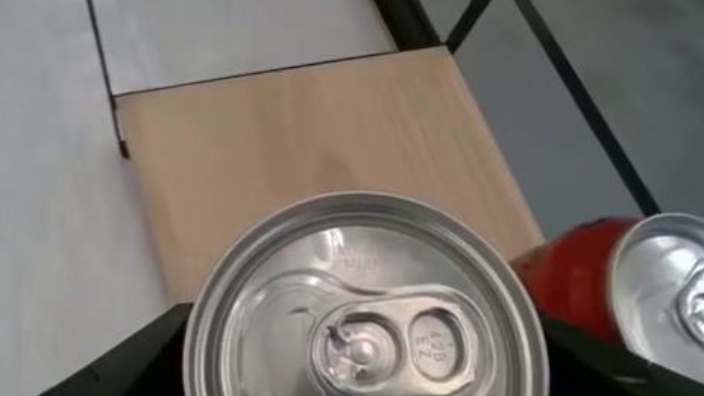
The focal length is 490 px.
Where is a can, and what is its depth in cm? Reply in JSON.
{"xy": [364, 364], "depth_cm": 7.7}
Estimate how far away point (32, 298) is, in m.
0.245
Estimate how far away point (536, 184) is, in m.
1.402
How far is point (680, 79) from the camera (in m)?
1.674
